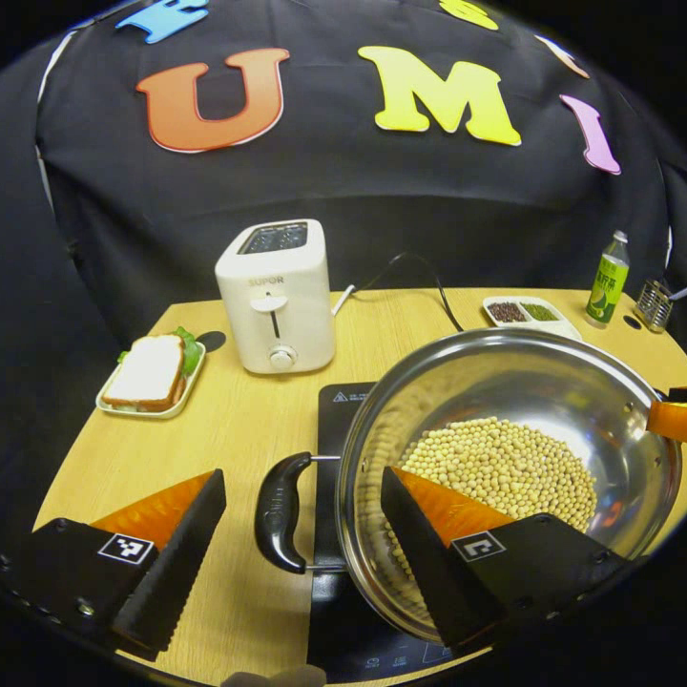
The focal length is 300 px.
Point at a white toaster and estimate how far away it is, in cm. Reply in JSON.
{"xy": [270, 270], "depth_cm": 27.9}
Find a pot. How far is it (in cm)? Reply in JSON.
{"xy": [537, 380], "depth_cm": 20.2}
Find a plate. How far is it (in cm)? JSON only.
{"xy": [109, 408], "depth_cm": 31.3}
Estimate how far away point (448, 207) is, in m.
0.49
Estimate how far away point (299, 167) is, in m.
0.45
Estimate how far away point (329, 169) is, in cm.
45.5
